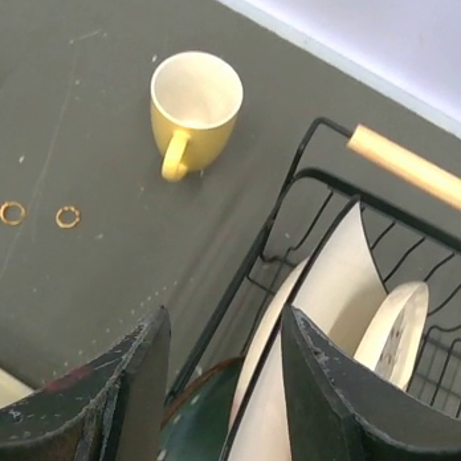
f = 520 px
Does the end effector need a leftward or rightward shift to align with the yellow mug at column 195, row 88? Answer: left
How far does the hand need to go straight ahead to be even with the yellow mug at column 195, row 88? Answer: 36.0 centimeters
